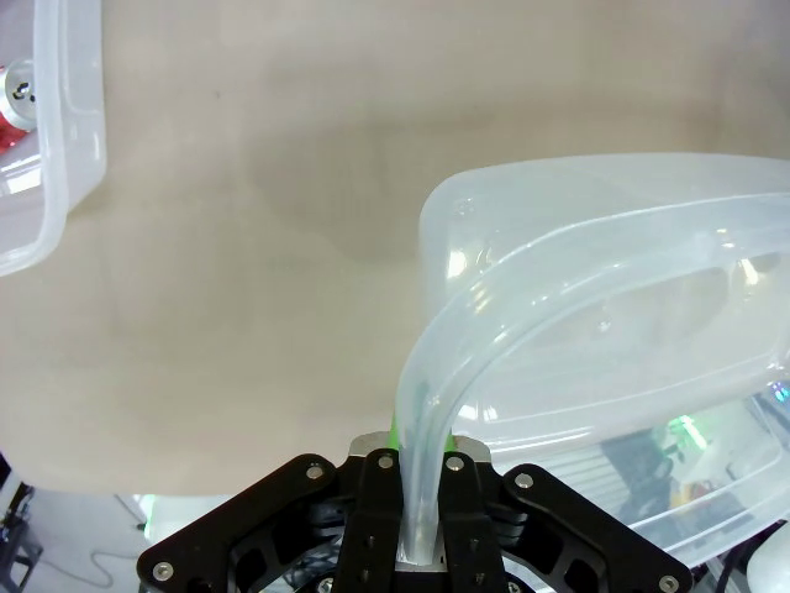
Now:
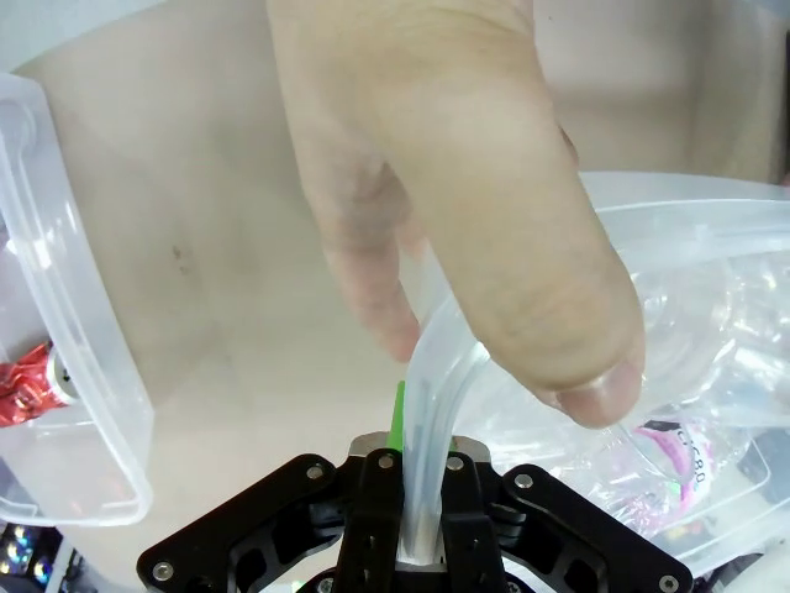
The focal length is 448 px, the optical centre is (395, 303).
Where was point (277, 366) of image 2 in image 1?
[277, 112]
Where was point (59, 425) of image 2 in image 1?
out of view
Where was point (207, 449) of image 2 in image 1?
[162, 240]
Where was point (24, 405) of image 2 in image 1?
out of view
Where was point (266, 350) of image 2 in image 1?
[268, 87]
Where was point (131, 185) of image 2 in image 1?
out of view
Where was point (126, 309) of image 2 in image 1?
[115, 30]
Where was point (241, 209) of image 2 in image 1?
out of view
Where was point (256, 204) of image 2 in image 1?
out of view
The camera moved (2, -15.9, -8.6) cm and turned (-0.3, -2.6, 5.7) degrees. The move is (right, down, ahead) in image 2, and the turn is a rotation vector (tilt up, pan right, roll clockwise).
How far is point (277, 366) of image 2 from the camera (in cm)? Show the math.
Same point in image 1: (277, 112)
Lens distortion: too large to triangulate
Depth by eye ≈ 33.7 cm
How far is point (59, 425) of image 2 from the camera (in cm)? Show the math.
Same point in image 1: out of view, so can't triangulate
Depth by eye ≈ 33.0 cm
